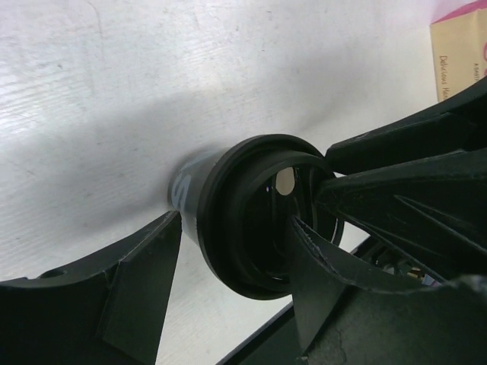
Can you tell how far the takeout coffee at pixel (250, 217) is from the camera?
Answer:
Around 14.2 centimetres.
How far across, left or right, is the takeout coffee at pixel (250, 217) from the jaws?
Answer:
0.9 centimetres right.
